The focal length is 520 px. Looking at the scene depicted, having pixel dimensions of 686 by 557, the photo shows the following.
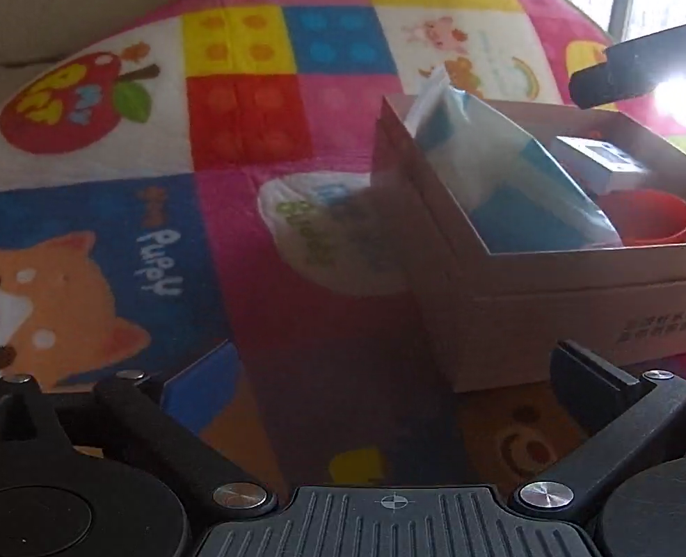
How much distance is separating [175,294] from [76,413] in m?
0.173

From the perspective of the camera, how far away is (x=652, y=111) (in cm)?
56.9

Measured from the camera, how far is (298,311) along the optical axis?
0.843 ft

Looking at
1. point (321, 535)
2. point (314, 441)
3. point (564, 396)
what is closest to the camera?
point (321, 535)

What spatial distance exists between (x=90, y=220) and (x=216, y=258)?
0.323ft

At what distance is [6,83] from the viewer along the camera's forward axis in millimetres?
822

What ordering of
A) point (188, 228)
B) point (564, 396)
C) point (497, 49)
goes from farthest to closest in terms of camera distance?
point (497, 49) > point (188, 228) > point (564, 396)

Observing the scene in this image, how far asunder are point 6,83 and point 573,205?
104.3 centimetres

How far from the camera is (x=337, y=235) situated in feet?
1.034

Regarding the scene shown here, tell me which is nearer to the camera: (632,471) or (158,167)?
(632,471)

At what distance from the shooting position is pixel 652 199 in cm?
25.7

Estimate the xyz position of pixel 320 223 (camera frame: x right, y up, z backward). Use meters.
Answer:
(-0.014, 0.034, -0.325)

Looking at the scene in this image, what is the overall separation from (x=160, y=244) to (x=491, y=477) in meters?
0.220

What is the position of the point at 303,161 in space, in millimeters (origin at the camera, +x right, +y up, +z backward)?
(-31, 90, -398)

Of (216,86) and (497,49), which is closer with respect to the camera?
(216,86)

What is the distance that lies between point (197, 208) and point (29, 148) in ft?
0.509

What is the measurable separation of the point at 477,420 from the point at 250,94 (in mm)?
327

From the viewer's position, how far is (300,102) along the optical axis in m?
0.427

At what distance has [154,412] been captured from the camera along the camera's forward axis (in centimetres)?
8.8

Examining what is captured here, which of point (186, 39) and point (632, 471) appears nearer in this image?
point (632, 471)

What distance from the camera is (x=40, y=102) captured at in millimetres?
364

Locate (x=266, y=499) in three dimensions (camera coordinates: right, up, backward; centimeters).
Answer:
(-1.1, -3.1, -6.7)

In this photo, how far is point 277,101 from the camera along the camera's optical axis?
420 millimetres
